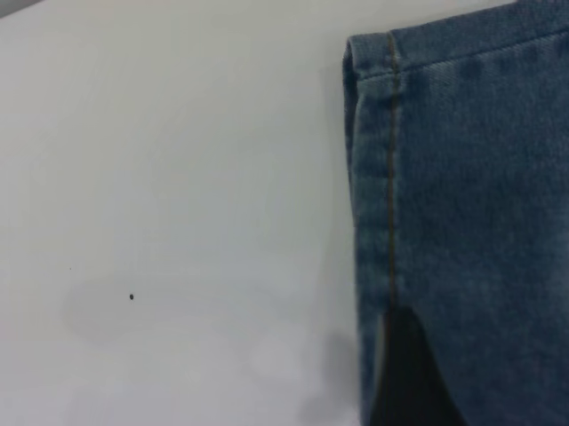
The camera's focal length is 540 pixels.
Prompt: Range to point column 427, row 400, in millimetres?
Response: roughly 87 mm

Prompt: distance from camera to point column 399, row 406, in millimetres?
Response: roughly 85 mm

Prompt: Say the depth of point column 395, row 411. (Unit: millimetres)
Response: roughly 84 mm

